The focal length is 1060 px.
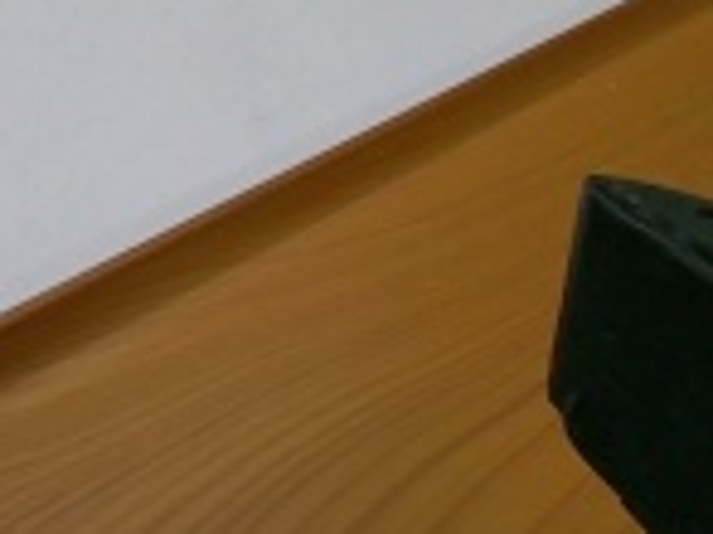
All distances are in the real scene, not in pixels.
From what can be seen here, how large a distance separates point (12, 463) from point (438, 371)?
86 mm

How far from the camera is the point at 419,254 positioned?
0.24m

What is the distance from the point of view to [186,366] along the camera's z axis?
20.2 centimetres

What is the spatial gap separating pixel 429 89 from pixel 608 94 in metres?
0.05

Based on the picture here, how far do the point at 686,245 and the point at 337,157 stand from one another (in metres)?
0.15

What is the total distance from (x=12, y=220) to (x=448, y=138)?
4.37 inches

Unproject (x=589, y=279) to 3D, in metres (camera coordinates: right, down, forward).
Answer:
(0.021, 0.001, 0.105)

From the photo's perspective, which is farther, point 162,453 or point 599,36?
point 599,36

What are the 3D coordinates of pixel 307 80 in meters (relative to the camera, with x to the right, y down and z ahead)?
(-0.014, -0.051, 0.290)

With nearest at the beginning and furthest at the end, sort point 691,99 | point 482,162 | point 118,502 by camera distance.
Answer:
point 118,502 → point 482,162 → point 691,99

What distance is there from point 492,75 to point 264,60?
0.06 meters

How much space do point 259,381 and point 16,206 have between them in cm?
7.1

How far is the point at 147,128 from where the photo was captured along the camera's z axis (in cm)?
25.9

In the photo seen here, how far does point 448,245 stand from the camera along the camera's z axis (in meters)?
0.25

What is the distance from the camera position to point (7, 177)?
23.4 centimetres

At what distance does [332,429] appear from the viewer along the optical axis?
7.85 inches

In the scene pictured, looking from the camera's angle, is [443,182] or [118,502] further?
[443,182]

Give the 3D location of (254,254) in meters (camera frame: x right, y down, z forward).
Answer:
(-0.022, -0.003, 0.228)

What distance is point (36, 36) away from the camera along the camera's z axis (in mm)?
278

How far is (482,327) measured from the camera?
22.8cm

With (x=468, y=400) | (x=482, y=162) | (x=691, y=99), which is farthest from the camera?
(x=691, y=99)

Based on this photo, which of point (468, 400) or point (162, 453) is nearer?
point (162, 453)

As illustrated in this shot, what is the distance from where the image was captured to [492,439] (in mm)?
207
